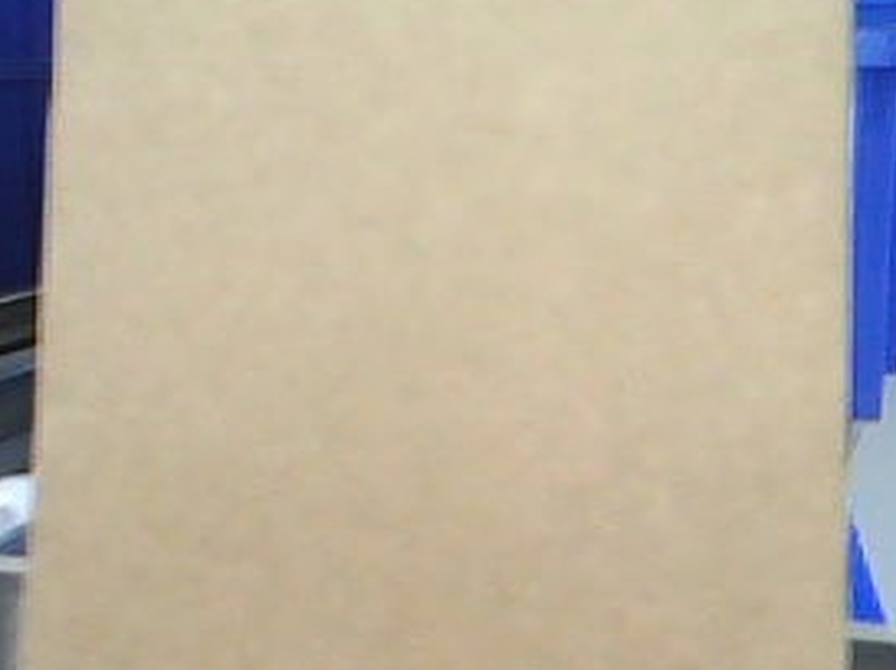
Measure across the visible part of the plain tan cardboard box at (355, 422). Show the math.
True size ≈ 4.7 cm
Edges: (40, 420), (845, 427)
Size in the image = sqrt((845 - 40)^2 + (427 - 420)^2) = 805 px
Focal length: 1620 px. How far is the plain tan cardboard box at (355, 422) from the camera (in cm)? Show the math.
Depth = focal length * true size / size in the image = 1620 * 4.7 / 805 = 9.5 cm
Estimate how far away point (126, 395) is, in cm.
9.5
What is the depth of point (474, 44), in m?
0.094
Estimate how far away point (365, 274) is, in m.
0.094
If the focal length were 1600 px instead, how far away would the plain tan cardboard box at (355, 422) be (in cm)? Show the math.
Depth = focal length * true size / size in the image = 1600 * 4.7 / 805 = 9.3 cm
